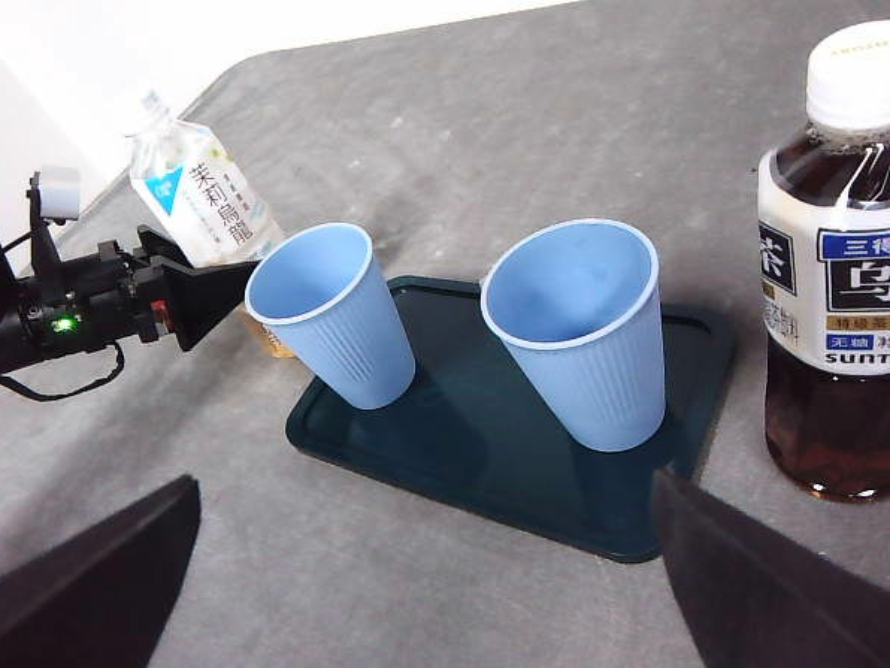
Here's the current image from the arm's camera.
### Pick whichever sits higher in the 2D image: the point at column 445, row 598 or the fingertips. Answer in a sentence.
The fingertips are higher in the 2D image.

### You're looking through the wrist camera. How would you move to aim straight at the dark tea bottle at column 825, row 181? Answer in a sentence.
In its own frame, the gripper should go toward the dark tea bottle at column 825, row 181 by 11.8 cm right and 4.1 cm up.

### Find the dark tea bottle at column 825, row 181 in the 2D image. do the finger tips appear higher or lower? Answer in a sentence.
The finger tips are lower in the 2D image.

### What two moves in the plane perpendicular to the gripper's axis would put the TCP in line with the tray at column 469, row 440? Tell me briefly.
Shift 2.7 cm right and 13.3 cm down.

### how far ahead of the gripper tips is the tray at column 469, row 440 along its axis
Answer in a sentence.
Along the tool axis, the tray at column 469, row 440 sits beyond the tool tip by 24.7 cm.

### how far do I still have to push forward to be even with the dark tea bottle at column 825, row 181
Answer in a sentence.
The gripper's remaining advance to be level with the dark tea bottle at column 825, row 181 is 9.9 cm.

